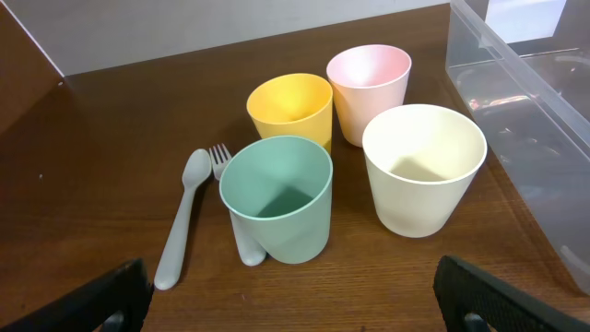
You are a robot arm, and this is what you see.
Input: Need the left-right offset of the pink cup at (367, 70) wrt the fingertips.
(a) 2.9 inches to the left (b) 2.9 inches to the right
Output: b
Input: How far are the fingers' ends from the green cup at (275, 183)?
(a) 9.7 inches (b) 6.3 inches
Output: b
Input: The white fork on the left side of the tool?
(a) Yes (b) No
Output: a
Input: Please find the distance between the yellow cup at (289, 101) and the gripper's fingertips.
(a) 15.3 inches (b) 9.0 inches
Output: b
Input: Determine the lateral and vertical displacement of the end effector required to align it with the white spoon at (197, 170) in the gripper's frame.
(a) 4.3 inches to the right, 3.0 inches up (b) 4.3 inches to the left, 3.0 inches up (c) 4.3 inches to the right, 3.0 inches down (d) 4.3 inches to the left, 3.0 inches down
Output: d
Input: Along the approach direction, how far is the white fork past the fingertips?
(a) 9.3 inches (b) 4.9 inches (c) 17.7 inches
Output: b
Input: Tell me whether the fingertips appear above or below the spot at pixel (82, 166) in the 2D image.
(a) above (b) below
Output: b
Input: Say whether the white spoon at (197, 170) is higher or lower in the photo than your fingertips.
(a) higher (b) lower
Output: a
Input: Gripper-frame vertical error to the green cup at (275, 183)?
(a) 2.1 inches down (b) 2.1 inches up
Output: a
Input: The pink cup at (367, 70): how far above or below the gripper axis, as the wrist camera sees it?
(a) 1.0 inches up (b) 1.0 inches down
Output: a
